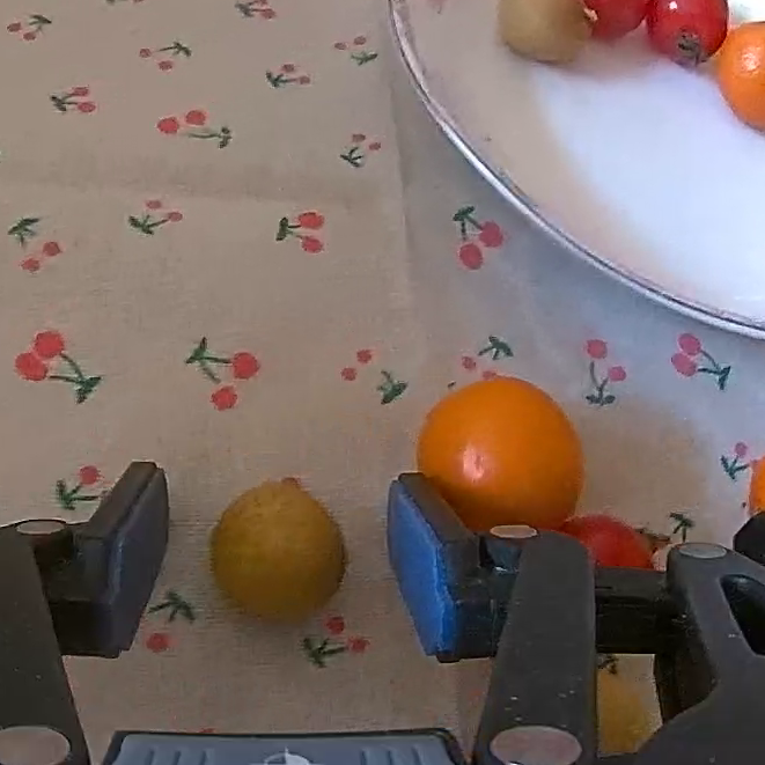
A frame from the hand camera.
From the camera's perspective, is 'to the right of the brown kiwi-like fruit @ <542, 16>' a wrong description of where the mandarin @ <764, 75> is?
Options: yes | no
no
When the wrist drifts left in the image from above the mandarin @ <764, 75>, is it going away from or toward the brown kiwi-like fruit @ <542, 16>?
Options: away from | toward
toward
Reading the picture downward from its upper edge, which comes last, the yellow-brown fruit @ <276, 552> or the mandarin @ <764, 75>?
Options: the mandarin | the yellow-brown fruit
the yellow-brown fruit
